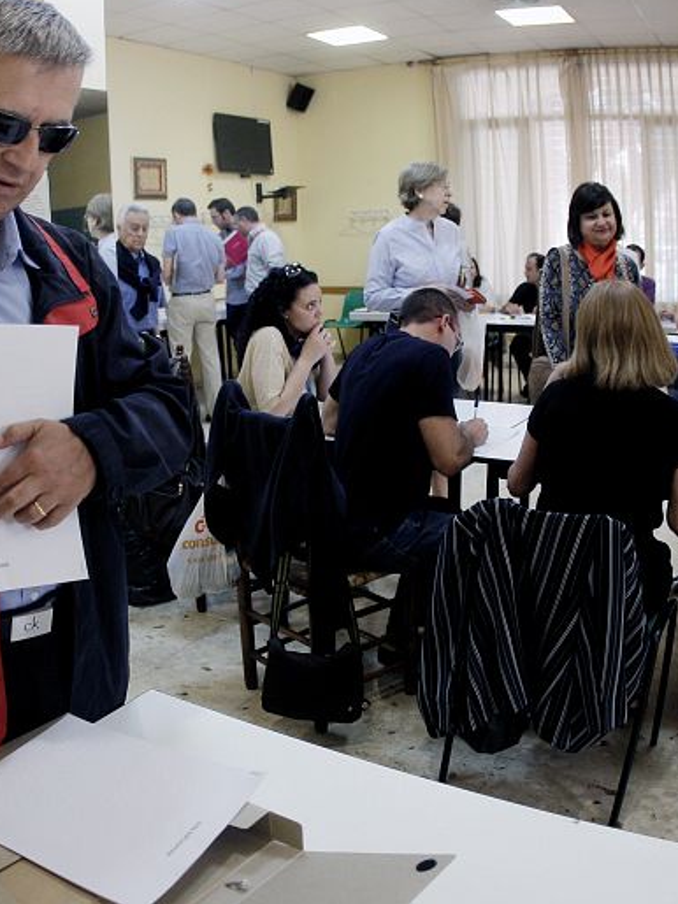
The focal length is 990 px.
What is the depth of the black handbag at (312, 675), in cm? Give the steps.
Endpoints: (262, 681), (364, 681)
True span ≈ 27.9 cm
Span in pixels = 364 − 262 = 102 px
Distance from the camera = focal length × true span / span in pixels = 990 × 27.9 / 102 = 270.8 cm
